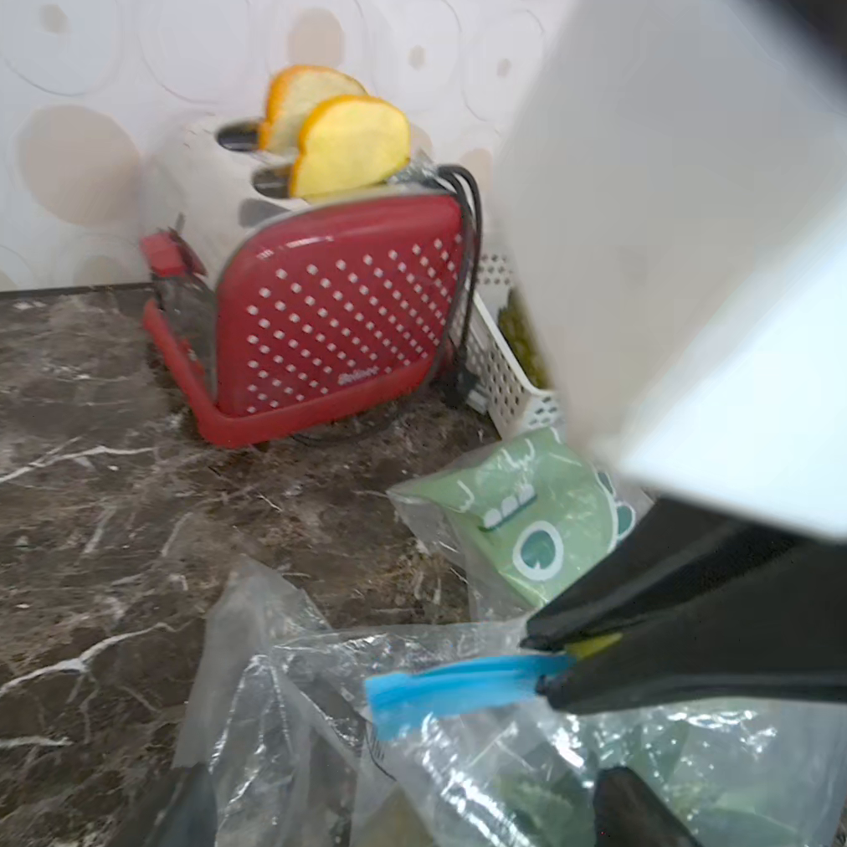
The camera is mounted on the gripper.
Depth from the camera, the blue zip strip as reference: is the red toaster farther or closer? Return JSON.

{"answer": "farther"}

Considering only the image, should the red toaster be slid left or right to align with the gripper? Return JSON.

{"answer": "right"}

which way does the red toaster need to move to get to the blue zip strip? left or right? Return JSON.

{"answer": "right"}

